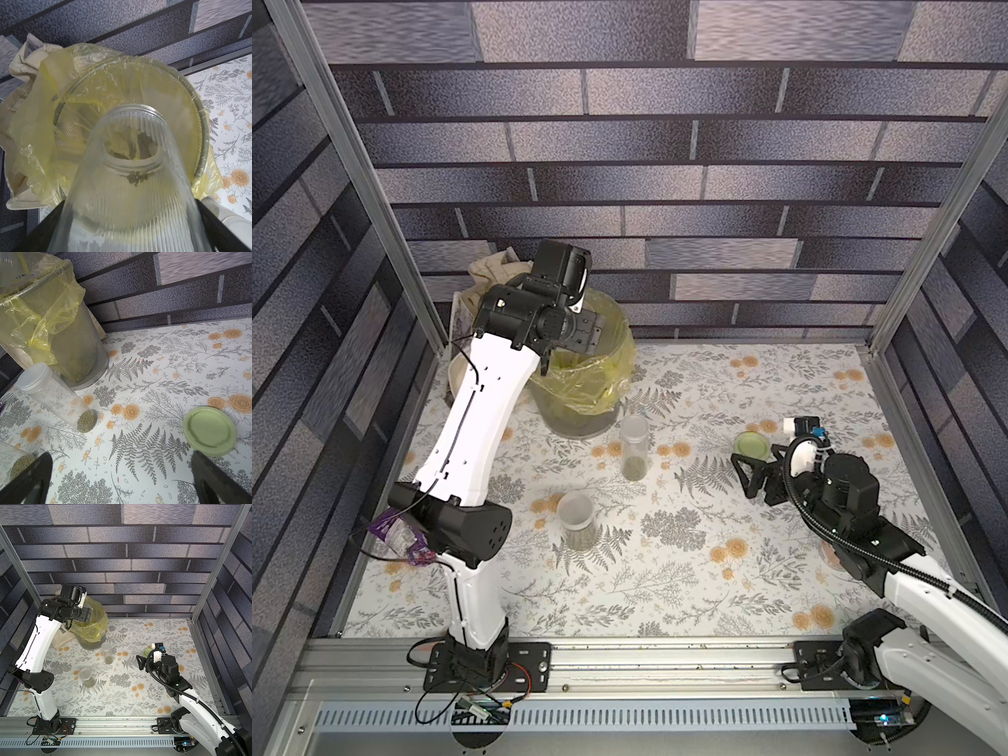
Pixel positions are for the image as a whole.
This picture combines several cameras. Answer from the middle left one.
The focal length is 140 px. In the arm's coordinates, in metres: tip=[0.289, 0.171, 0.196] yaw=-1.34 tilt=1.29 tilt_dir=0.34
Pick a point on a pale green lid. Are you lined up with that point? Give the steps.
Pale green lid: pixel (209, 430)
Where the gripper would land, going straight down: (162, 502)
Error right in the image ≈ 0.101 m
Error up in the image ≈ 0.088 m
Image right, in the arm's axes = (cos(yaw), sin(yaw)) = (cos(-1.34), sin(-1.34)) = (0.229, -0.973)
Image up, in the arm's axes = (-sin(yaw), cos(yaw)) = (0.973, 0.229)
Move = error right · image right + error up · image up = 0.101 · (0.229, -0.973) + 0.088 · (0.973, 0.229) = (0.109, -0.078) m
Target = tip + move = (0.289, 0.171) + (0.109, -0.078) = (0.398, 0.093) m
Length of the move = √(0.109² + (-0.078)²) = 0.134 m
Lined up (within 0.02 m)? 0.134 ≥ 0.02, so no
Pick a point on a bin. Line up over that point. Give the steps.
Bin: pixel (73, 339)
Where the gripper would land, going straight down: (162, 502)
Error right in the image ≈ -0.138 m
Error up in the image ≈ 0.280 m
Image right, in the arm's axes = (cos(yaw), sin(yaw)) = (cos(-1.34), sin(-1.34)) = (0.229, -0.973)
Image up, in the arm's axes = (-sin(yaw), cos(yaw)) = (0.973, 0.229)
Move = error right · image right + error up · image up = -0.138 · (0.229, -0.973) + 0.280 · (0.973, 0.229) = (0.241, 0.198) m
Target = tip + move = (0.289, 0.171) + (0.241, 0.198) = (0.530, 0.369) m
Length of the move = √(0.241² + 0.198²) = 0.312 m
Lined up before moving (within 0.02 m)? 0.312 ≥ 0.02, so no
